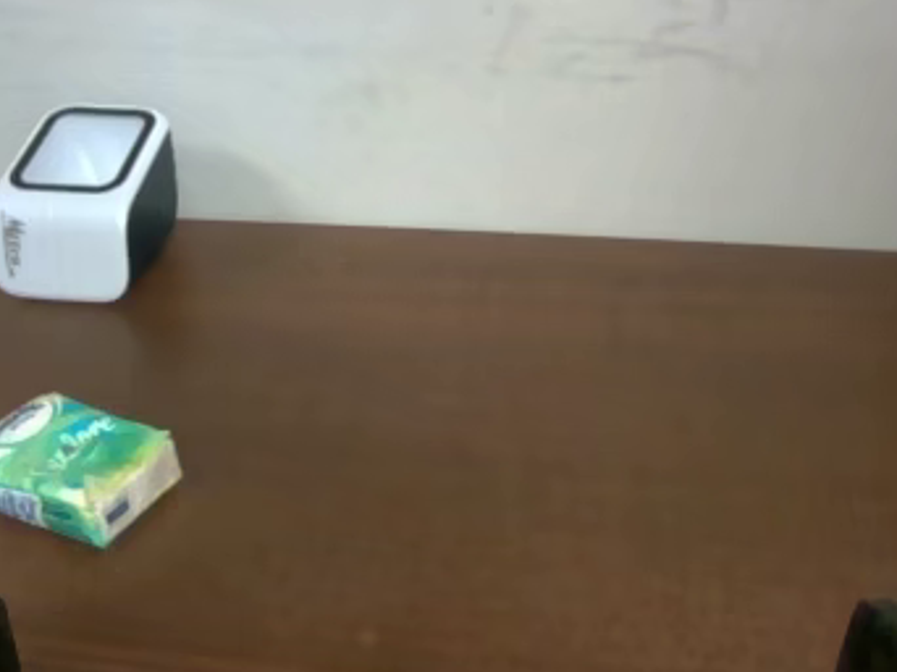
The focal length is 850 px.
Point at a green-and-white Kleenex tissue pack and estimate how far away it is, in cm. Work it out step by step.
Pixel: (72, 465)
Edges: (47, 526), (88, 407)
Apparent size = √((88 − 47)² + (526 − 407)²) = 126 px
Actual size ≈ 5.5 cm
Distance = focal length × actual size / apparent size = 850 × 5.5 / 126 = 37.1 cm
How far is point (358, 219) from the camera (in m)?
0.645
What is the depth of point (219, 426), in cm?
41.7
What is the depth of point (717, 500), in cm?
37.5
